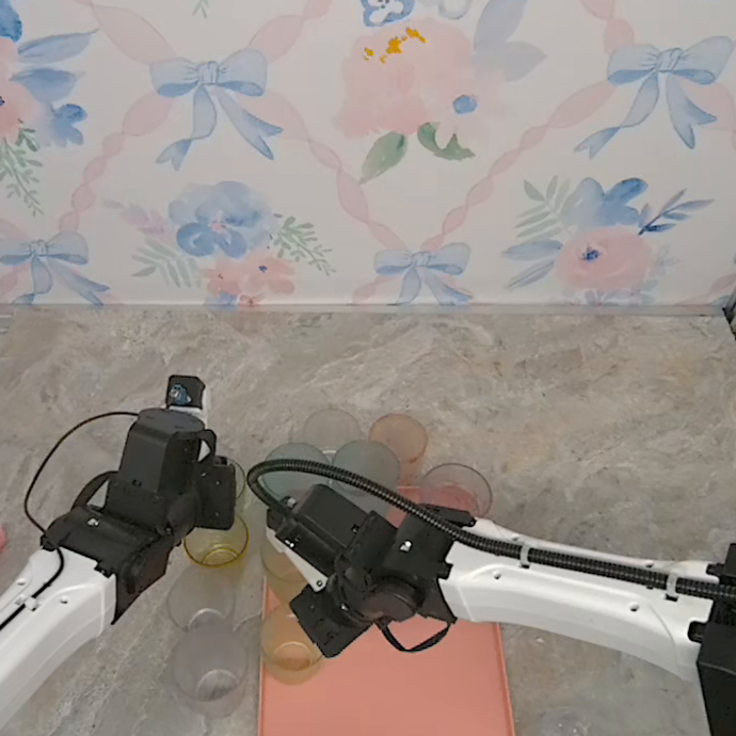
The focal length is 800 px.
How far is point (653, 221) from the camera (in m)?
1.173
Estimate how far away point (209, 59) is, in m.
0.985
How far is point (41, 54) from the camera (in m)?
0.968
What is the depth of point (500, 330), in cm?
123.4
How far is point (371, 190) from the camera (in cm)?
112.9
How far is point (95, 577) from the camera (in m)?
0.565
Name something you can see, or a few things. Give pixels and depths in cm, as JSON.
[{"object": "orange textured cup", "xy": [399, 433], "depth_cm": 103.7}, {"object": "clear glass cup", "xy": [210, 666], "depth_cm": 88.6}]
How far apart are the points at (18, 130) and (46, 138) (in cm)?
3.6
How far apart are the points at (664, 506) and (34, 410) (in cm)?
86.3
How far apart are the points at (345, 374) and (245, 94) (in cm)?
41.0
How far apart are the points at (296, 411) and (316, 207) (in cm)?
29.6
